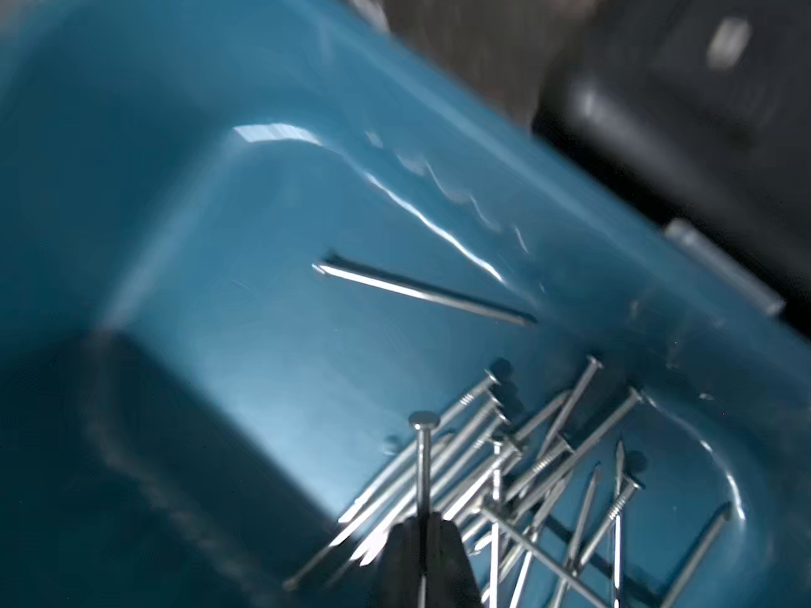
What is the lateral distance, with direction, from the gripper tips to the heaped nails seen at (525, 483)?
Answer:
right 3.4 cm
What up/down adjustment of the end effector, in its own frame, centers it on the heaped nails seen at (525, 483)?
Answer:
down 2.6 cm
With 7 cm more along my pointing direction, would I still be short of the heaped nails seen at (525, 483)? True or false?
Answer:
false
